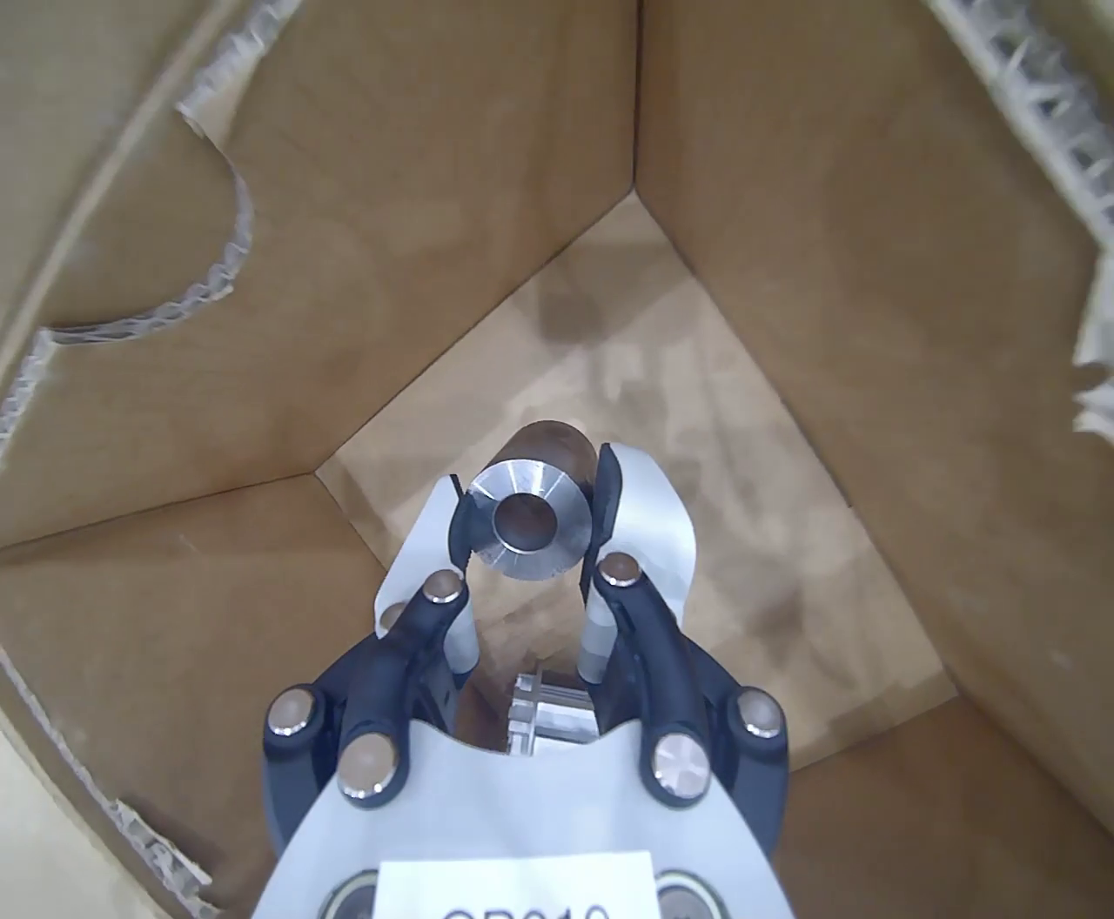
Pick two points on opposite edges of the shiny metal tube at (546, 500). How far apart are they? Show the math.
Real span ≈ 3.2 cm
Edges: (471, 495), (589, 503)
Apparent span = √((589 − 471)² + (503 − 495)²) = 118 px
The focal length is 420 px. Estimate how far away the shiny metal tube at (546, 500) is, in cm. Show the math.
Depth = focal length × real span / apparent span = 420 × 3.2 / 118 = 11.4 cm
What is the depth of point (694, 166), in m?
0.12
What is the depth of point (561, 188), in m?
0.14
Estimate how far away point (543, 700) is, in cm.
20.3
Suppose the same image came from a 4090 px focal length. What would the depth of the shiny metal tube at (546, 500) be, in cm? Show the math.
Depth = focal length × real span / apparent span = 4090 × 3.2 / 118 = 110.9 cm
